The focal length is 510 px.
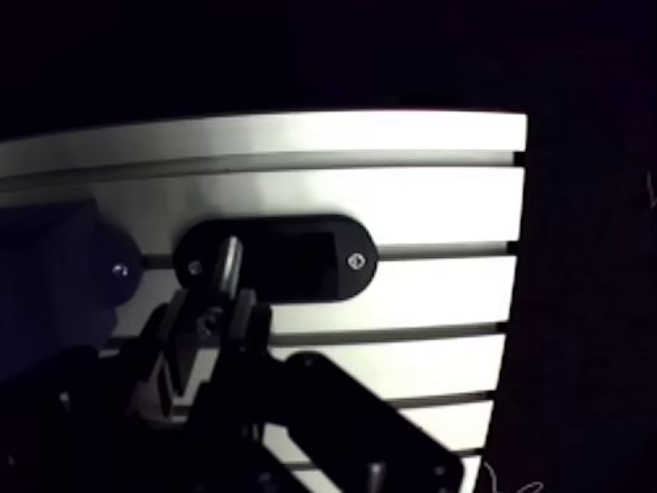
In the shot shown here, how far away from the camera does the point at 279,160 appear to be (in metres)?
0.25

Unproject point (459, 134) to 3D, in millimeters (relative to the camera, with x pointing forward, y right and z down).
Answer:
(245, 67, -57)

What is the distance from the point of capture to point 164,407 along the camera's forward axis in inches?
5.24

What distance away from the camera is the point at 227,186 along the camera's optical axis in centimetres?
24.7

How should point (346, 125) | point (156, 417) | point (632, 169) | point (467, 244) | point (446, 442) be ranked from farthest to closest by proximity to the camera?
point (632, 169), point (446, 442), point (467, 244), point (346, 125), point (156, 417)

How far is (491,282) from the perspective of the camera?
10.77 inches

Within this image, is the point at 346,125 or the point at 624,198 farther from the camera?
the point at 624,198

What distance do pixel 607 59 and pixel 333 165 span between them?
4.252ft

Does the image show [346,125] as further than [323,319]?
No

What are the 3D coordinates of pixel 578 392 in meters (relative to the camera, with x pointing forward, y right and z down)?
(1.497, 0.852, 0.486)

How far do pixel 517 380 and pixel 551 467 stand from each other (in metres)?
0.48

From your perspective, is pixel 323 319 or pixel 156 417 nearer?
pixel 156 417

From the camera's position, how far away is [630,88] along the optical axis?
47.15 inches

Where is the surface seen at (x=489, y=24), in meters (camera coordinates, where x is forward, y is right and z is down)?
(1.131, 0.409, -0.559)

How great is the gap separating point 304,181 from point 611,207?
4.426ft

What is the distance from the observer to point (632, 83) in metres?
1.19

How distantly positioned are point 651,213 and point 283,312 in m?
1.46

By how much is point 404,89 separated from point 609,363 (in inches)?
44.09

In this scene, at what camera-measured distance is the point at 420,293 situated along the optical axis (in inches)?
10.76

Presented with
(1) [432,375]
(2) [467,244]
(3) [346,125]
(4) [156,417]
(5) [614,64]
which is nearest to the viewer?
(4) [156,417]

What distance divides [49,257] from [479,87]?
3.869ft

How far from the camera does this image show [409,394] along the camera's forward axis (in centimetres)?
29.6

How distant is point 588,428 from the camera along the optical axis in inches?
61.11
